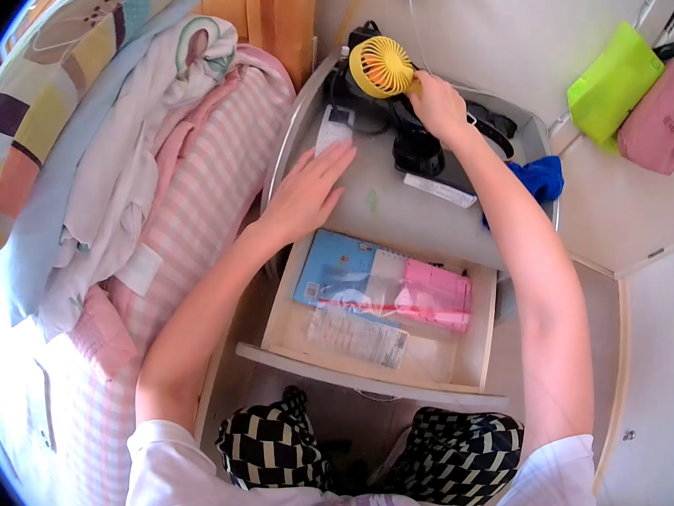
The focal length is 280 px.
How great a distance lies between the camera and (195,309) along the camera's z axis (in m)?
0.269

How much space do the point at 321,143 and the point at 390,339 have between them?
0.397 meters

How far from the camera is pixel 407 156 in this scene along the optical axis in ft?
1.231

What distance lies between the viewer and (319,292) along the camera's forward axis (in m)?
0.563

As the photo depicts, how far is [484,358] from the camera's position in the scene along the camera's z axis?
42.9cm

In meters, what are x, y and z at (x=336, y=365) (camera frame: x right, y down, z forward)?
(-0.003, 0.226, 0.522)

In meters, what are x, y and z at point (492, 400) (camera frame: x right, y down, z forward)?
(0.249, 0.245, 0.349)

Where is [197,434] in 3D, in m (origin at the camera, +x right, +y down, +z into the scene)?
(-0.258, 0.321, 0.364)

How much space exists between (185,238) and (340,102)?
1.253ft

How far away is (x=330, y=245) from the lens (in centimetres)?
61.1

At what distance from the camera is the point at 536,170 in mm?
383

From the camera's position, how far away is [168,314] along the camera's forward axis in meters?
0.289

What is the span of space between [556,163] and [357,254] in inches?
18.06

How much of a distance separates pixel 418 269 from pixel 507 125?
15.79 inches

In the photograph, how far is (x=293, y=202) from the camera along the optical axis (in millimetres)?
331

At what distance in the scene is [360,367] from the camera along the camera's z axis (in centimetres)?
52.0
